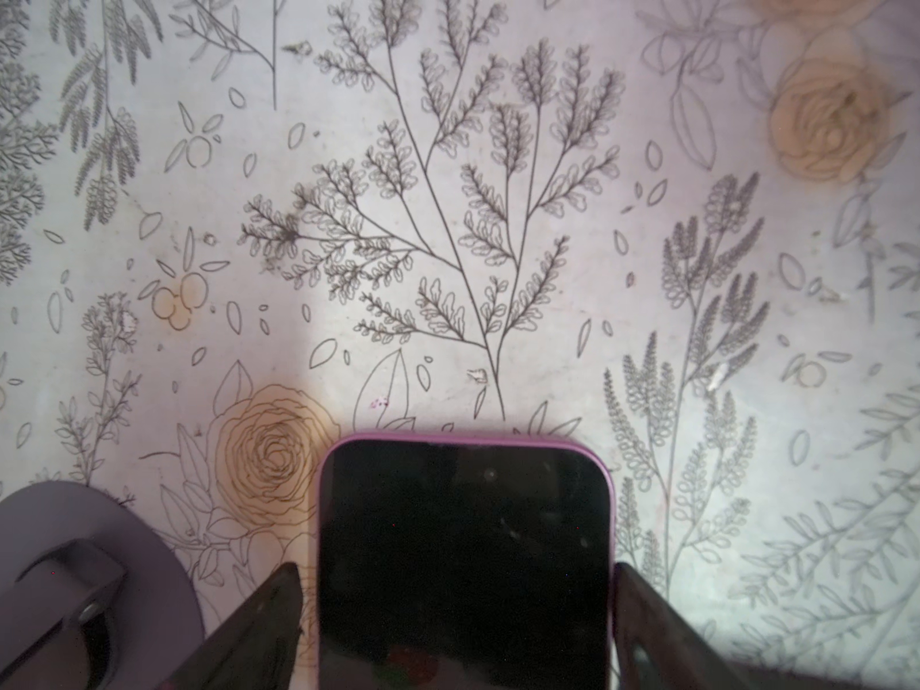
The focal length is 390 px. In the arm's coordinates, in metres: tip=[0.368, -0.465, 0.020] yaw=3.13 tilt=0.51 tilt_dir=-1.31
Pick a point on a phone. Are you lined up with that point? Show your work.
Phone: pixel (463, 578)
Spot straight below the gripper: (456, 578)
Error right in the picture ≈ 0.002 m
Error up in the picture ≈ 0.000 m
Picture right, in the arm's axes = (cos(yaw), sin(yaw)) = (cos(3.13), sin(3.13)) = (-1.000, 0.012)
Picture up, in the arm's axes = (-sin(yaw), cos(yaw)) = (-0.012, -1.000)
Move = error right × picture right + error up × picture up = 0.002 × (-1.000, 0.012) + 0.000 × (-0.012, -1.000) = (-0.002, 0.000) m
Target = tip + move = (0.368, -0.465) + (-0.002, 0.000) = (0.366, -0.465) m
Length of the move = √((-0.002)² + 0.000²) = 0.002 m
Lined up (within 0.02 m)? 0.002 < 0.02, so yes
